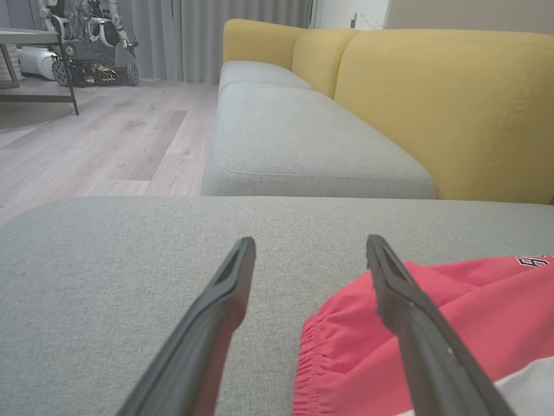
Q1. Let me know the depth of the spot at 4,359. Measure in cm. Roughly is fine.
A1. 20

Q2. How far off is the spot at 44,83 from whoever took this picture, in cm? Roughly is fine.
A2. 269

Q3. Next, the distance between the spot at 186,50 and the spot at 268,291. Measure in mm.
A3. 3760

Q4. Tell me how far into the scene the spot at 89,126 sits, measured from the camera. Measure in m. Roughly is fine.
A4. 1.77

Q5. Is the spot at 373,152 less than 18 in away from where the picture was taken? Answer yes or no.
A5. no

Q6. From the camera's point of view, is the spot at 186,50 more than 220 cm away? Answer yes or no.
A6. yes

